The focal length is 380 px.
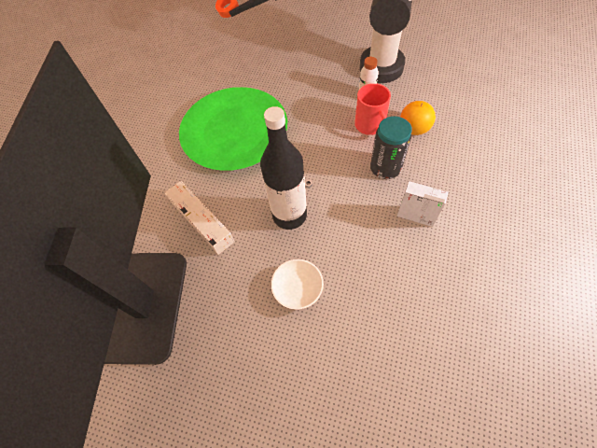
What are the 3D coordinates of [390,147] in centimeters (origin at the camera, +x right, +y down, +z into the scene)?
(18.4, -15.2, 76.1)

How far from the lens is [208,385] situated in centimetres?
67.5

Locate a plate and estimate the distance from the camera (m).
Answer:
(228,128), 0.955 m

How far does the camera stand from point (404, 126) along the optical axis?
75.9 centimetres

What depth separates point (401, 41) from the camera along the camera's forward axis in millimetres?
1079

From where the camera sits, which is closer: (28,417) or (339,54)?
(28,417)

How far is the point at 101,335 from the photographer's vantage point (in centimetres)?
61.9

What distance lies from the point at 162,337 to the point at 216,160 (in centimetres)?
41.4

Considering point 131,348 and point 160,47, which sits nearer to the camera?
point 131,348

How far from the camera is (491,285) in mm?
731

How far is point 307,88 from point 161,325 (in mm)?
687

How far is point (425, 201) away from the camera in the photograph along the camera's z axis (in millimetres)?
730

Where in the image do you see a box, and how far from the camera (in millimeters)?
[422,203], 742 millimeters

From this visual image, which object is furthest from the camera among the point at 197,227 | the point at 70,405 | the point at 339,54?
the point at 339,54

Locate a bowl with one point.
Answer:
(297, 284)

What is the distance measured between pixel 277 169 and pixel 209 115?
433 mm

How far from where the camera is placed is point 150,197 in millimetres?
874

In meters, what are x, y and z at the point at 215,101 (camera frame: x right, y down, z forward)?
(-0.217, -0.319, 0.989)

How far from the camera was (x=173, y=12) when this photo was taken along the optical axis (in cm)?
120.6

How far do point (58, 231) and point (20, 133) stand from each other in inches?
5.27
